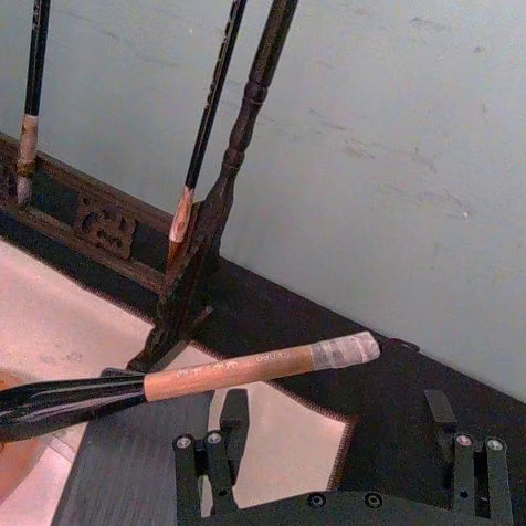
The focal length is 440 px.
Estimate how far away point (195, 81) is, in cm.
44.0
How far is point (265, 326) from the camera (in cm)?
41.0
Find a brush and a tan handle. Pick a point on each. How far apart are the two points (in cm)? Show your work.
Brush: at (27, 411), depth: about 17.0 cm
Tan handle: at (233, 376), depth: about 17.4 cm
Difference in the image plane: about 8.3 cm
Depth difference = 17.4 - 17.0 = 0.4 cm
Total distance = sqrt(difference in the image plane^2 + depth difference^2) = sqrt(8.3^2 + 0.4^2) = 8.3 cm
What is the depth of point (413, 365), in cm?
44.1
